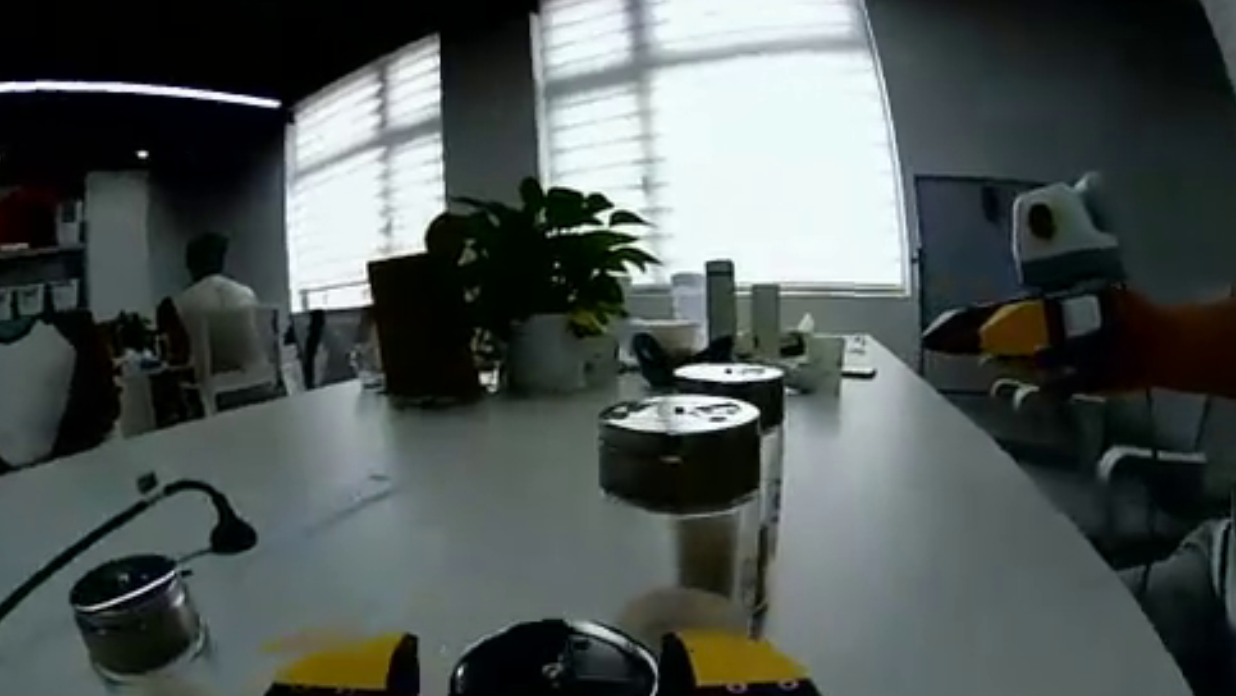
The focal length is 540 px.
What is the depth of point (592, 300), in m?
0.906
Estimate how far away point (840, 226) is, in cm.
199.7
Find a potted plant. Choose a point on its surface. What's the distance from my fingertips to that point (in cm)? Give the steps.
Where the fingertips would meet: at (532, 607), depth ~ 12.4 cm
Potted plant: at (541, 267), depth ~ 87.0 cm
Ahead = object depth - fingertip depth = 87.0 - 12.4 = 74.6 cm
Right of the fingertips ~ -0.1 cm
Down from the fingertips ~ -27.0 cm
Distance = sqrt(ahead**2 + right**2 + down**2) = sqrt(74.6**2 + (-0.1)**2 + (-27.0)**2) = 79.3 cm
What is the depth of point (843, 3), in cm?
169.0
